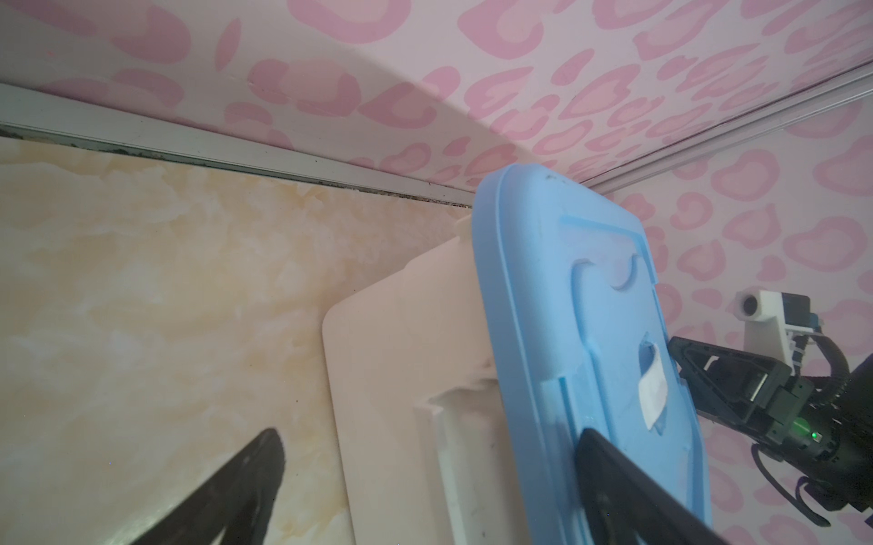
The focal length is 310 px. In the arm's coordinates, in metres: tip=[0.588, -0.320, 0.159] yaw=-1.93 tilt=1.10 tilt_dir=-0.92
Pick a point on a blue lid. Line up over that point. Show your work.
Blue lid: pixel (595, 299)
Where the gripper would land: (249, 427)
Gap right in the picture ≈ 0.075 m
Gap up in the picture ≈ 0.053 m
Picture right, in the arm's axes = (cos(yaw), sin(yaw)) = (cos(-1.93), sin(-1.93)) = (-0.352, -0.936)
Picture up, in the arm's axes = (-sin(yaw), cos(yaw)) = (0.936, -0.352)
Move = gap right × picture right + gap up × picture up = 0.075 × (-0.352, -0.936) + 0.053 × (0.936, -0.352) = (0.023, -0.089) m
Target = tip + move = (0.588, -0.320) + (0.023, -0.089) = (0.611, -0.409) m
Distance to move = √(0.023² + (-0.089)²) = 0.092 m
Lined up before moving (within 0.02 m)? 0.092 ≥ 0.02, so no
